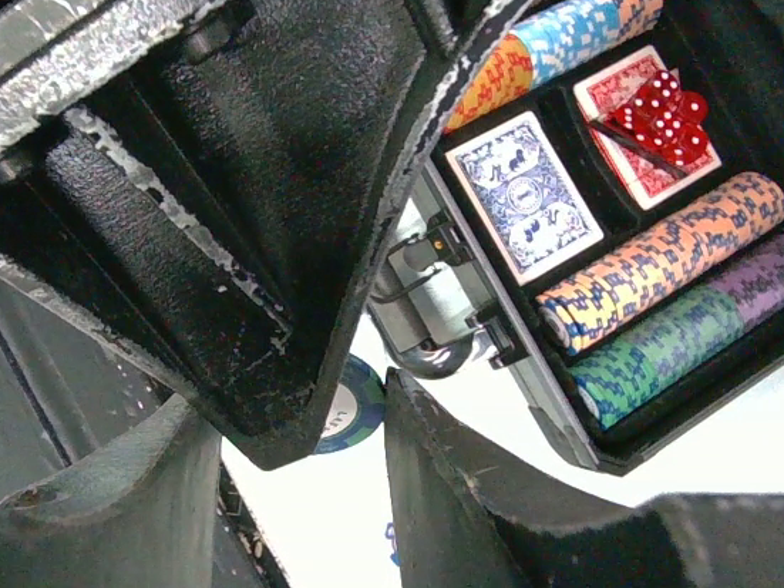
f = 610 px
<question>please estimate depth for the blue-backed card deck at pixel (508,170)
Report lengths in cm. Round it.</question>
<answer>37 cm.</answer>
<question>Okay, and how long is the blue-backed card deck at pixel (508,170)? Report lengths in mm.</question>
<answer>90 mm.</answer>
